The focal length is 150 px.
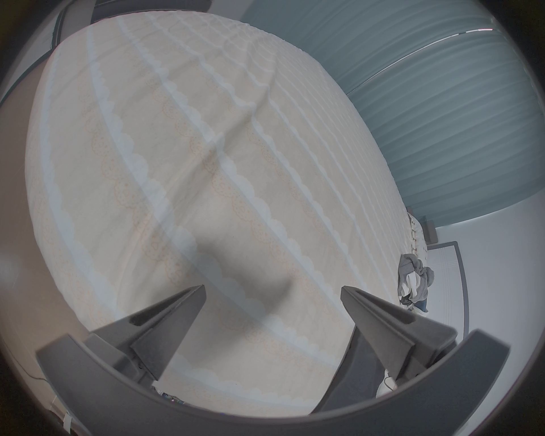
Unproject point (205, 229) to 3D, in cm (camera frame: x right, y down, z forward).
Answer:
(-5.5, 0.9, 11.5)

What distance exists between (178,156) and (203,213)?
59 mm

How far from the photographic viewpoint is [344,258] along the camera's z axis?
0.222m

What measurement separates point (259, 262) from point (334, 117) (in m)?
0.487

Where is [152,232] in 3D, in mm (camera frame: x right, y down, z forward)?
(-88, 10, 90)

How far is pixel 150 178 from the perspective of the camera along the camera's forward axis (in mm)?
97

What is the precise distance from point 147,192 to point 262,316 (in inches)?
5.75

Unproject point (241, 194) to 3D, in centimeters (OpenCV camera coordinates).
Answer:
(-3.1, -2.4, 14.3)

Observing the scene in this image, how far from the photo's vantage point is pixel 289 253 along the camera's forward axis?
0.159m

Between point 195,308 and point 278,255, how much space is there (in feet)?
0.306

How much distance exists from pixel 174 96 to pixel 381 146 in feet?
5.371

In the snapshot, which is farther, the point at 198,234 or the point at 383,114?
the point at 383,114

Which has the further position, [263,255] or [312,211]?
[312,211]

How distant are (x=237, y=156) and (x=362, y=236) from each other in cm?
28.4

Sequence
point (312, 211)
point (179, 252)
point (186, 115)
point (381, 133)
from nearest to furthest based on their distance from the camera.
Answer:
point (179, 252), point (186, 115), point (312, 211), point (381, 133)

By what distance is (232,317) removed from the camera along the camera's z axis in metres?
0.107

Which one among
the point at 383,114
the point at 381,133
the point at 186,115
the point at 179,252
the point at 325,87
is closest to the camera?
the point at 179,252

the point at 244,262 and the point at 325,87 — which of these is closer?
the point at 244,262

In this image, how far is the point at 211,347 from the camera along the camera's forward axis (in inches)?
3.54

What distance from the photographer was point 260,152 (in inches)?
6.71

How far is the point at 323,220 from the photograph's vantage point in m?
0.208

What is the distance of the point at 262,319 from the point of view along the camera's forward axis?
12.2 centimetres

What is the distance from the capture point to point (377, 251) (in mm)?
331
